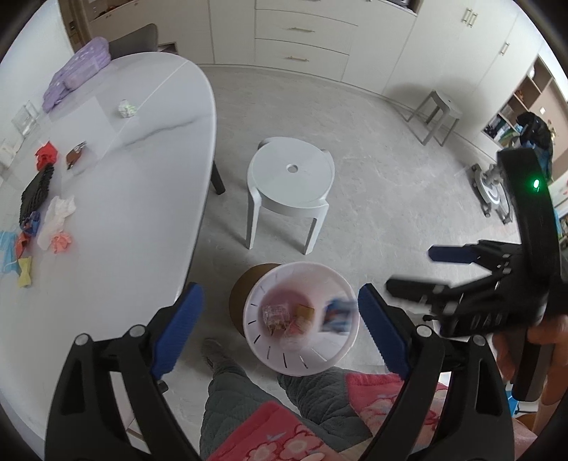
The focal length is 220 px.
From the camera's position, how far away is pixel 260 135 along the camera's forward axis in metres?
1.278

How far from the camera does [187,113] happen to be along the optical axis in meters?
0.319

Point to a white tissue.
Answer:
(57, 216)

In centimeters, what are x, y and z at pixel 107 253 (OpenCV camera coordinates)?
(-23.1, 2.9, 22.5)

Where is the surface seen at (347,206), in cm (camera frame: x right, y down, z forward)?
(36.2, -13.8, 114.0)

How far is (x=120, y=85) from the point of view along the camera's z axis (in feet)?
1.201

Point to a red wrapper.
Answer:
(45,155)

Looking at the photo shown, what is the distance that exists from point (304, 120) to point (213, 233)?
977 mm

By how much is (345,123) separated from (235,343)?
5.024ft

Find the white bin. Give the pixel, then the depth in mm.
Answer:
[302, 358], 469 mm

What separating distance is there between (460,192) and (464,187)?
120 millimetres

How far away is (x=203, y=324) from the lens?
0.869 m

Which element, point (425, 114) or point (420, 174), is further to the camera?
point (425, 114)

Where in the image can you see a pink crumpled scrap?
[60,243]

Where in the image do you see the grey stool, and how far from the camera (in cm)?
(291,177), 66.2 cm

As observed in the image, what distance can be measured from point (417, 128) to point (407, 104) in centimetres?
28.2

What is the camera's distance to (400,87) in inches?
54.72

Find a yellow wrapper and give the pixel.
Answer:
[25, 271]

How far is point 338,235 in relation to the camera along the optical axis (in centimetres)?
107.4

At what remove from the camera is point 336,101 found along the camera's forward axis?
4.890 ft

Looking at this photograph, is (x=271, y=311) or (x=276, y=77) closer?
(x=271, y=311)

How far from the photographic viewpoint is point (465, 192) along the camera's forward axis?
4.315 ft

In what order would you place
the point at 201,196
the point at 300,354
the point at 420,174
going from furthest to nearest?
the point at 420,174 > the point at 300,354 > the point at 201,196
